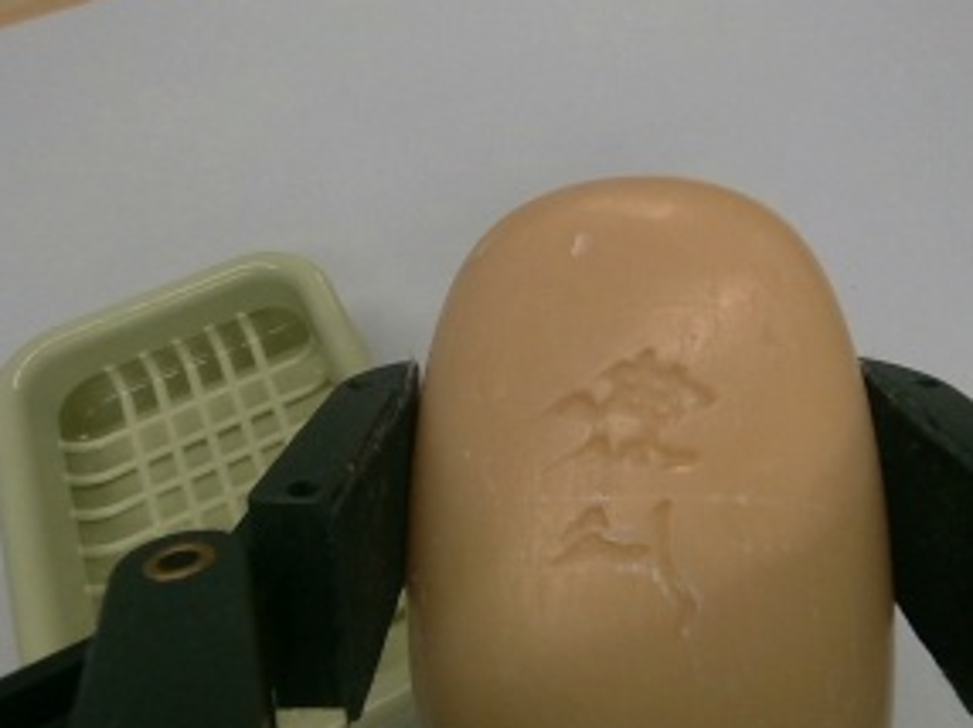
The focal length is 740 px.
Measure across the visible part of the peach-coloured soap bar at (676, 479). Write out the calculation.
Real size ≈ 5.0 cm
Opposite edges: (416, 479), (876, 479)
Apparent size = 876 - 416 = 460 px
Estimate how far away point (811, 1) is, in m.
0.292
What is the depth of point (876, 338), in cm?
21.4
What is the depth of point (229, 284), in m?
0.189
